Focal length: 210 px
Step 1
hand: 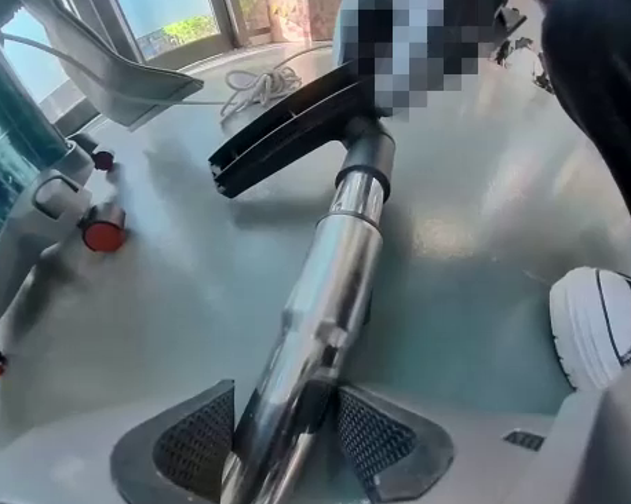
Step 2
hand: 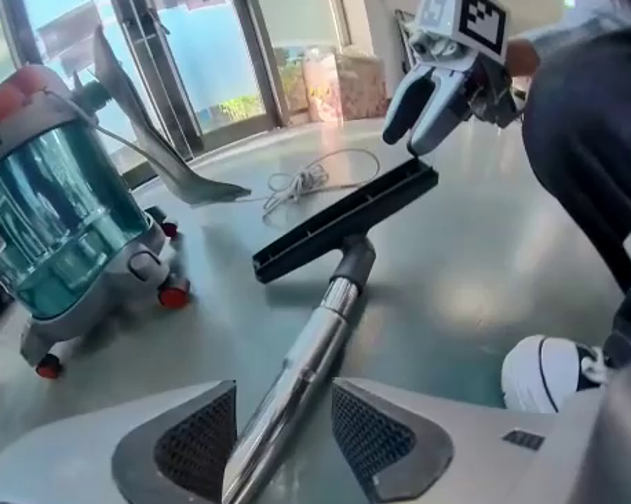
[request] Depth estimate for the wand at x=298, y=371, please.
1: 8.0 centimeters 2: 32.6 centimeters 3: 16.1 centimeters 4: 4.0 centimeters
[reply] 3
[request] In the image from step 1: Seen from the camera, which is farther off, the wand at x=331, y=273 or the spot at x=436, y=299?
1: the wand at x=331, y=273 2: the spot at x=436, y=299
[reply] 2
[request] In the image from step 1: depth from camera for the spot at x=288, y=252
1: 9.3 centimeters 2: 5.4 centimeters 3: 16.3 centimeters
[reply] 3
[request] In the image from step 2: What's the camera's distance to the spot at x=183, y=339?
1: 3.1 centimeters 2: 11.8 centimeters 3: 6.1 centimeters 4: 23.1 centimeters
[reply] 4
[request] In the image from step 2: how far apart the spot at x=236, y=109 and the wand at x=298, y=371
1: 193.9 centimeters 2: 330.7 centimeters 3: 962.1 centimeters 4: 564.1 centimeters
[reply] 1
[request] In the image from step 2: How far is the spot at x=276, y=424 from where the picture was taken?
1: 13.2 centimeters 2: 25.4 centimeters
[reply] 1
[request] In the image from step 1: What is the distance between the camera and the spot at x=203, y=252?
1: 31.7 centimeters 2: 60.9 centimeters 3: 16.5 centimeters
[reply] 3
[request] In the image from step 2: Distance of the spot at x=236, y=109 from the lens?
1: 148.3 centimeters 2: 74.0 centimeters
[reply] 1
